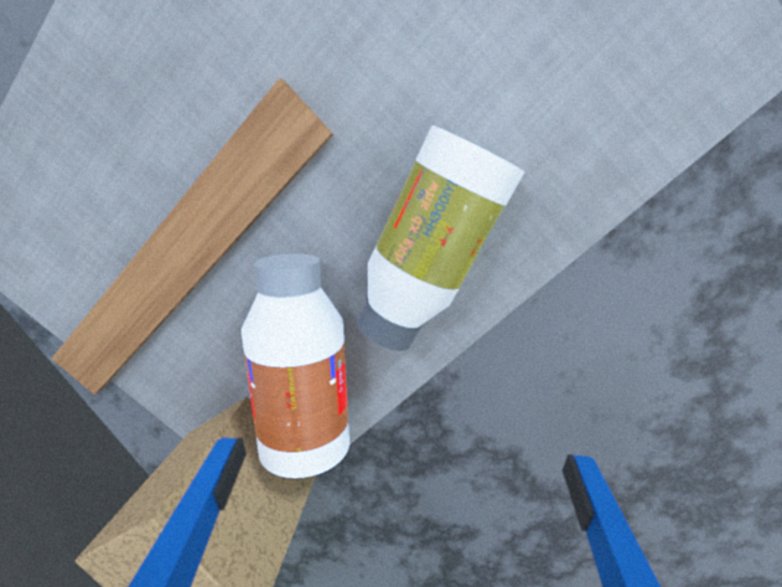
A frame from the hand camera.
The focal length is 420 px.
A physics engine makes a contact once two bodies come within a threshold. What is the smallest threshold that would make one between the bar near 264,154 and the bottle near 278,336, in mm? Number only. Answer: 21
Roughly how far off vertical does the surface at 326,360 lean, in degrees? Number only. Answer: 35
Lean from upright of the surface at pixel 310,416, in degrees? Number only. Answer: 60
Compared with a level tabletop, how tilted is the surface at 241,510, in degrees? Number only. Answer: 90
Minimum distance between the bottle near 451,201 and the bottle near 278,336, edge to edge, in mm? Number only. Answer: 8
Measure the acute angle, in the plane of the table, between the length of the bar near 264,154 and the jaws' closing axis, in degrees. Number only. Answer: 45
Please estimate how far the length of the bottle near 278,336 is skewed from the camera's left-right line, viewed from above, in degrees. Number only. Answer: 89
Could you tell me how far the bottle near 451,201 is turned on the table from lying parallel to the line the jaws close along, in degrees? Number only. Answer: 66
